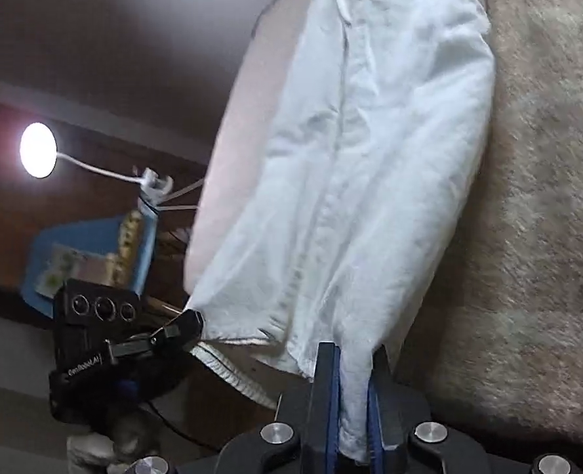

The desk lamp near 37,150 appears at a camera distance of 2.3 ft.
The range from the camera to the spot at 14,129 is 4.7 ft.
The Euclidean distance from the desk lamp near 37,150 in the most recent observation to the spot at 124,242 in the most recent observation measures 1.1 ft.
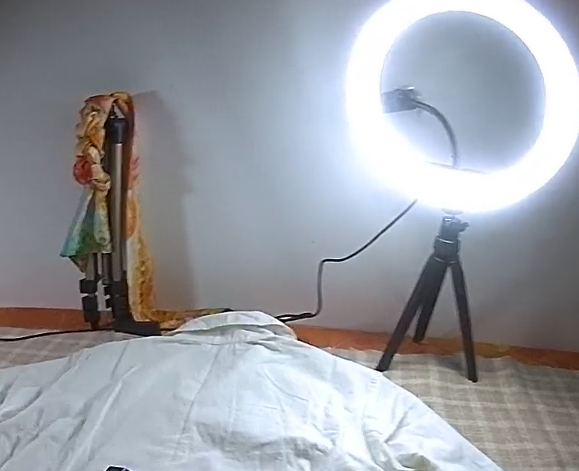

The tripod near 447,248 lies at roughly 2.0 ft from the camera.
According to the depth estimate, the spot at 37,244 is 2.5 ft from the camera.
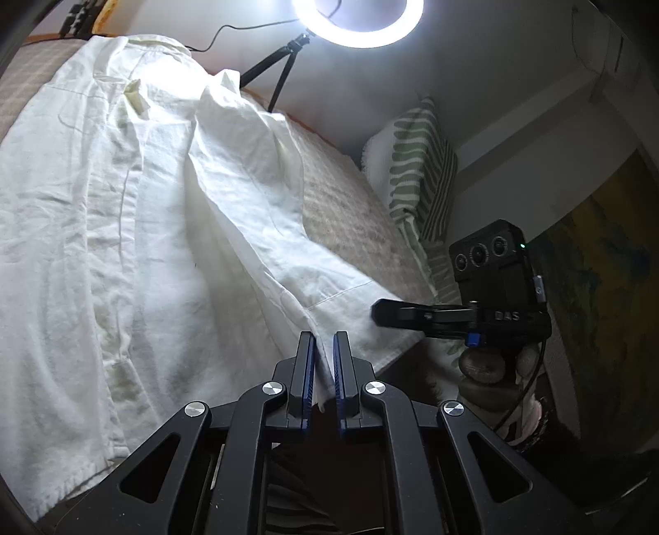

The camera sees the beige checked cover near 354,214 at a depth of 1.7 ft.
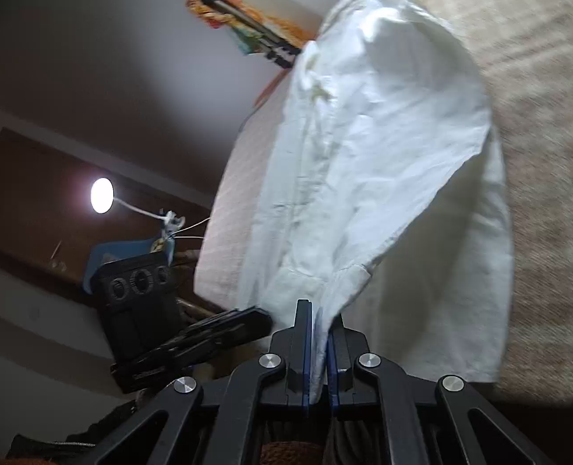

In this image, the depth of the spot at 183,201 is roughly 6.2 ft.
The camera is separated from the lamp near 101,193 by 2.3 ft.
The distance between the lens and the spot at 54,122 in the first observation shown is 5.2 ft.
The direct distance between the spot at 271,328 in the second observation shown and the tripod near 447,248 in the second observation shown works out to 0.9 ft.
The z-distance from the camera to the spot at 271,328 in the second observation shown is 2.1 ft.
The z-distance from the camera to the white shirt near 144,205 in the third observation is 0.5 ft.
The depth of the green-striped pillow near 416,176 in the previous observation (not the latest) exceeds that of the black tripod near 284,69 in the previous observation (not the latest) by 1.2 ft.
